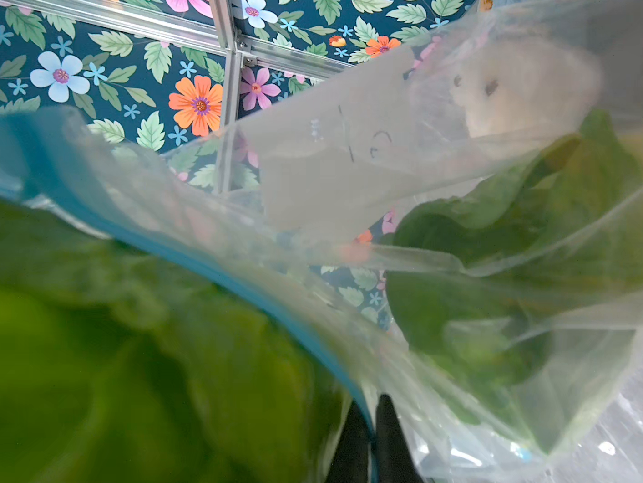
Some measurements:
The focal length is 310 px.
What's the depth to pixel (94, 10)? 64.5 cm
In three-dimensional space, how far apart are pixel (371, 437) and pixel (564, 458)? 31.3 cm
Estimate the camera's range to pixel (617, 399). 21.6 cm
what is distance of pixel (564, 458) to the camera 25.5 cm
Tell me how far into the scene pixel (66, 64) sits, measured from the camera. 66.6 cm
Is pixel (194, 69) in excess of 30 cm from the lens? yes
Can you tell how far pixel (371, 437) is from the camera? 7.5 cm
